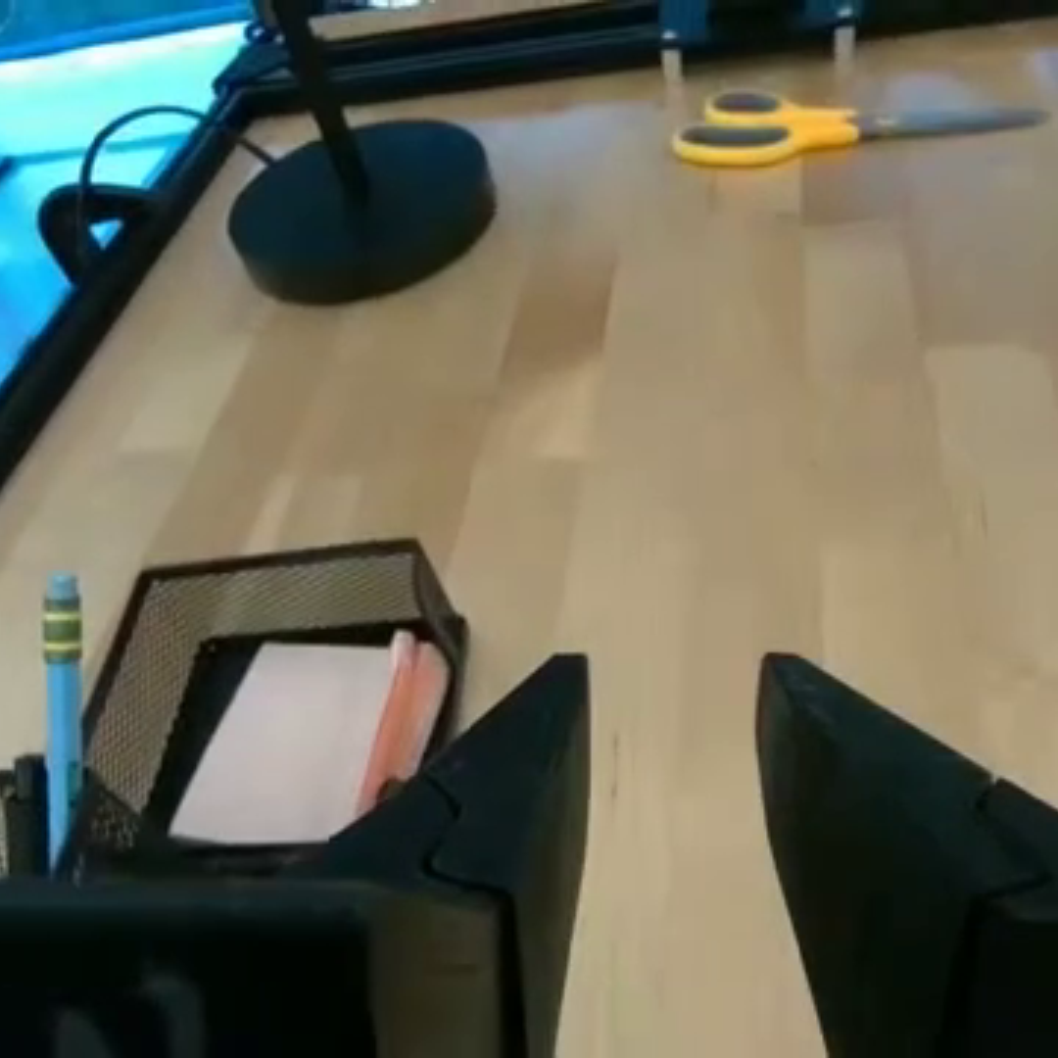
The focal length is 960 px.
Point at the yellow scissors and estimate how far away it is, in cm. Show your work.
Location: (756, 130)
Edges: (680, 129), (997, 129)
Size in pixels = 997 - 680 = 317 px
Actual size ~ 17.3 cm
Distance from the camera = focal length * actual size / size in pixels = 960 * 17.3 / 317 = 52.4 cm
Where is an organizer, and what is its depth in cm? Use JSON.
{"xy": [345, 592], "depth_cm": 33.8}
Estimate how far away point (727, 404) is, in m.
0.405
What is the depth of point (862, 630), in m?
0.321
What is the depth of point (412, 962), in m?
0.042
